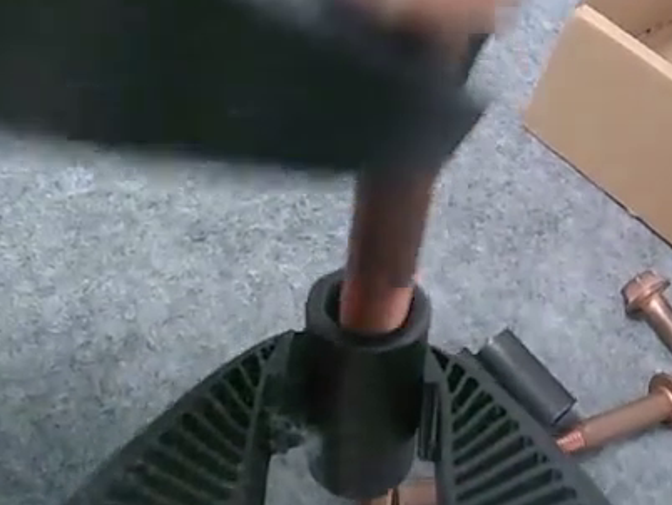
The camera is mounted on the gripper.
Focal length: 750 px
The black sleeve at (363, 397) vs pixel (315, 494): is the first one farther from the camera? no
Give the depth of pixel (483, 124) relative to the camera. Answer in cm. 34.3
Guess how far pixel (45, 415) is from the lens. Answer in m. 0.240
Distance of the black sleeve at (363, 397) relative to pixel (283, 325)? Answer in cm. 16.2
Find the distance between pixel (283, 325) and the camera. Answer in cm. 26.8
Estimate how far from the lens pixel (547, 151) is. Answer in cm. 33.9
